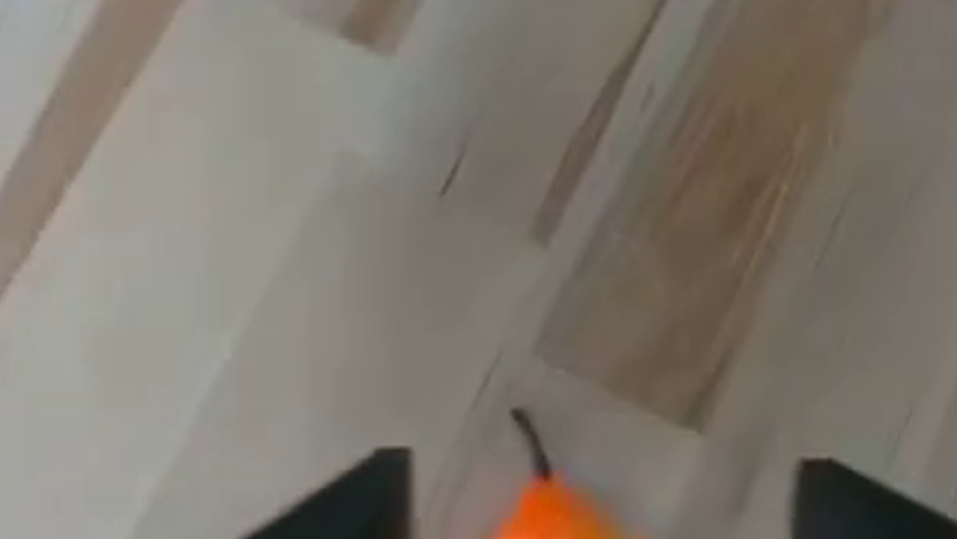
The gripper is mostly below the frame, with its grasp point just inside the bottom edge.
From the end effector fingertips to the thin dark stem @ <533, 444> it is 7.6 centimetres.
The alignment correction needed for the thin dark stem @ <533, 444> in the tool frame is 0.9 centimetres to the left and 2.5 centimetres down.
